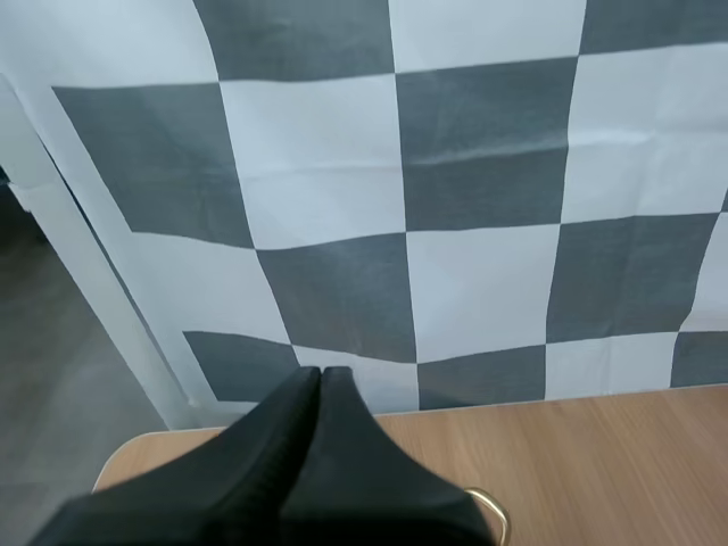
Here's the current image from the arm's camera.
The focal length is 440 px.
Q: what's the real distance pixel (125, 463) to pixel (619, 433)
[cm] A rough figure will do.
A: 59
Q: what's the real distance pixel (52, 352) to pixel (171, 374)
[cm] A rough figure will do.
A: 153
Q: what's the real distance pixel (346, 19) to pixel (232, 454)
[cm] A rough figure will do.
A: 37
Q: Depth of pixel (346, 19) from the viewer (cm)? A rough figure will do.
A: 35
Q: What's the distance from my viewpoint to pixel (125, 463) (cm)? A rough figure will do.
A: 54
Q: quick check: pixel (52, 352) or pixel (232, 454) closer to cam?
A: pixel (232, 454)
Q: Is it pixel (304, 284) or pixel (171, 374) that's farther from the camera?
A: pixel (171, 374)
